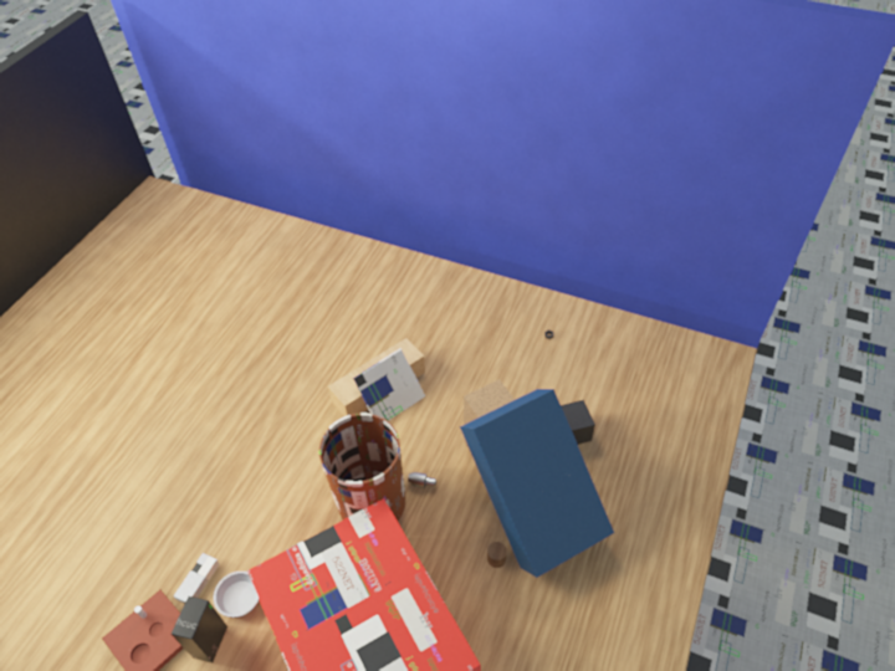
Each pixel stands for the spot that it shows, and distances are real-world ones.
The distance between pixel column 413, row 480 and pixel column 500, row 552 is 14.5 centimeters.
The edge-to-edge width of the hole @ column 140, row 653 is 2.2 centimeters.
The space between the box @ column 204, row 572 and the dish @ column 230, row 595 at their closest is 2.0 centimeters.
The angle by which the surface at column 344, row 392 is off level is 1°.
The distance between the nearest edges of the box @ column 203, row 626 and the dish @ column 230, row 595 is 0.7 centimeters.
